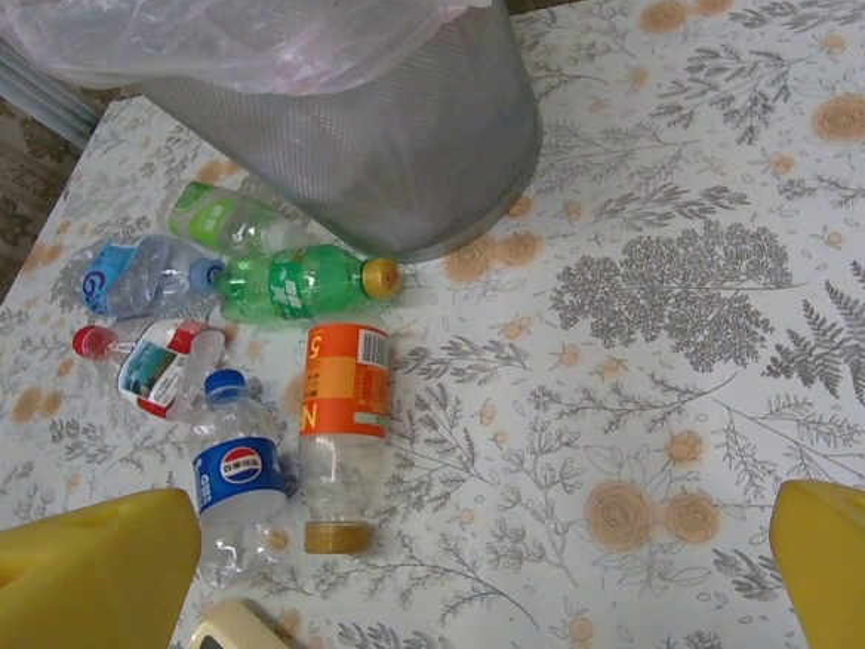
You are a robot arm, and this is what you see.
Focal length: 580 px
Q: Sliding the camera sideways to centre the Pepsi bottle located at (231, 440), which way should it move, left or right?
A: Left
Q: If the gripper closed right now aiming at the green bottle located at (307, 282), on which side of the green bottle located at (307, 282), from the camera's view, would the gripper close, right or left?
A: Right
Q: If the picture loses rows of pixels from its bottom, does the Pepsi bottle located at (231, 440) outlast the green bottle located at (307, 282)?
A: No
